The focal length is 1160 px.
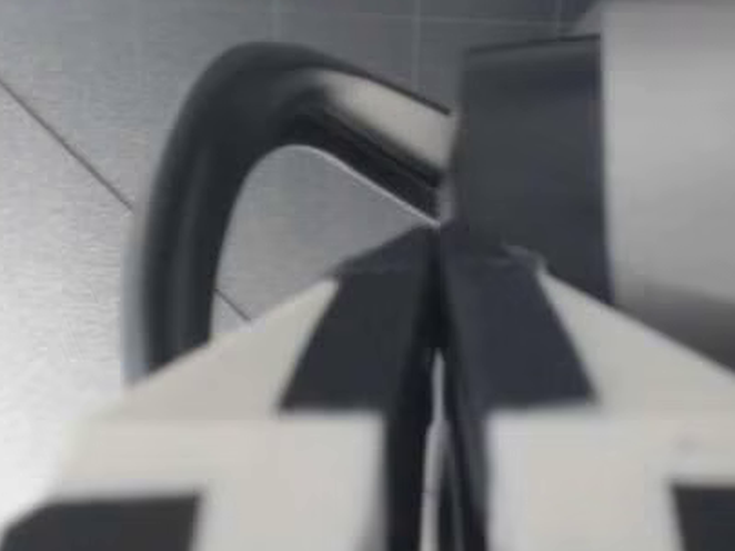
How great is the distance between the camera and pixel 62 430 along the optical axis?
0.446 metres

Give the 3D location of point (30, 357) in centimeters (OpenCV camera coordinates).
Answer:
(-12.3, 3.0, 43.8)

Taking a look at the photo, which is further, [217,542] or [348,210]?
[348,210]

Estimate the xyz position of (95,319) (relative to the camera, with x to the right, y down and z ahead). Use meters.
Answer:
(-0.098, 0.016, 0.429)

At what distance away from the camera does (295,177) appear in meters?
0.407

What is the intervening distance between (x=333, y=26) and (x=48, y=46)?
99mm

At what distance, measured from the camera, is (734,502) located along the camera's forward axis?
0.060 metres

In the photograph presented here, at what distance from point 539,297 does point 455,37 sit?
30.8 centimetres

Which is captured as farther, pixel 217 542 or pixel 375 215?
pixel 375 215

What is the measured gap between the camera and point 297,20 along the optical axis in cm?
39.1

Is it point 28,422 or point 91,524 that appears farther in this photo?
point 28,422

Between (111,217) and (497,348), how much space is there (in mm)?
351

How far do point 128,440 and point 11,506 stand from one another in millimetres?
417

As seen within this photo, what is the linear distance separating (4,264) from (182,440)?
1.245ft

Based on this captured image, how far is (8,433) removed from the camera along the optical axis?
0.449 metres

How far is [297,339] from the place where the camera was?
0.279 ft

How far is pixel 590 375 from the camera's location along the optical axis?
76 mm

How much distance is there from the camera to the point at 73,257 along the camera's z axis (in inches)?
16.67

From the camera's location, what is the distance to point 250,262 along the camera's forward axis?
418 mm

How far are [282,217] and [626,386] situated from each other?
342mm

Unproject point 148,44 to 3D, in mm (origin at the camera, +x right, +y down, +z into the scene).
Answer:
(-75, -79, 399)
